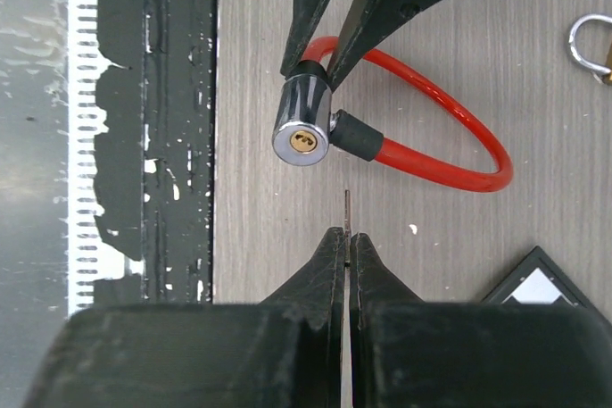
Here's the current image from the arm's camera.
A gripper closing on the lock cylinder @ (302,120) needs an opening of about 2.3cm.
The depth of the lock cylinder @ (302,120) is 16.1cm.
